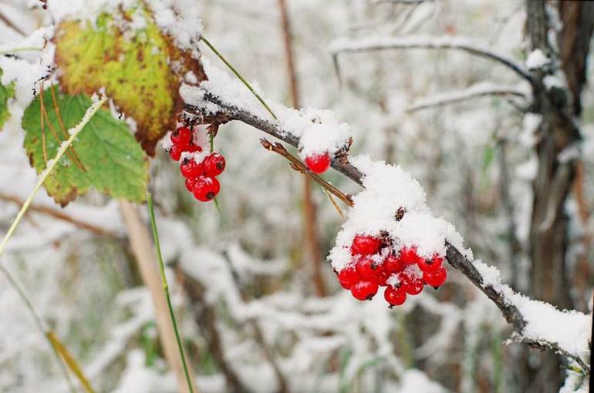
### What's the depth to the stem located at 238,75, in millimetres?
It's 237 mm away.

